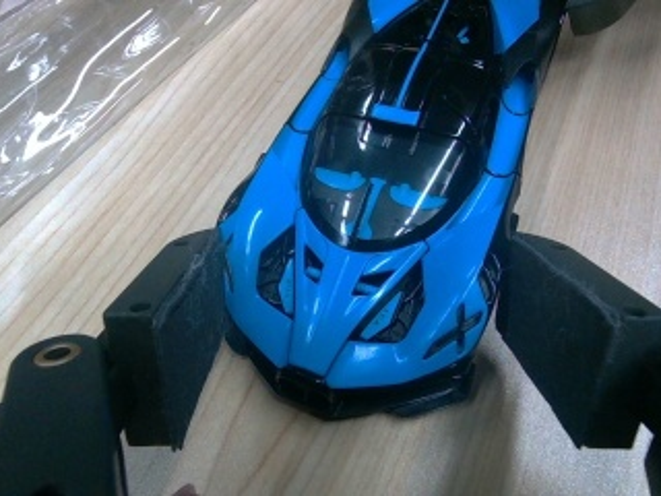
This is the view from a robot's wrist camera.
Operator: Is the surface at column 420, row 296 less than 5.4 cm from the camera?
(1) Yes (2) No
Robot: (2) No
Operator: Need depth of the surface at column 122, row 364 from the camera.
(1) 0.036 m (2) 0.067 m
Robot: (2) 0.067 m
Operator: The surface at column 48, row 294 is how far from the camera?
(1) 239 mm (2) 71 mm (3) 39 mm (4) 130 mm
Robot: (4) 130 mm
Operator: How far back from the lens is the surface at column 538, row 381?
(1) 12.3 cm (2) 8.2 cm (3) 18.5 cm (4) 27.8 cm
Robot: (2) 8.2 cm
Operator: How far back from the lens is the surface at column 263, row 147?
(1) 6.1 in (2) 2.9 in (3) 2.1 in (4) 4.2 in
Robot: (1) 6.1 in
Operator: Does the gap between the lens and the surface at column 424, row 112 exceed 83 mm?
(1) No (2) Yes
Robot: (2) Yes
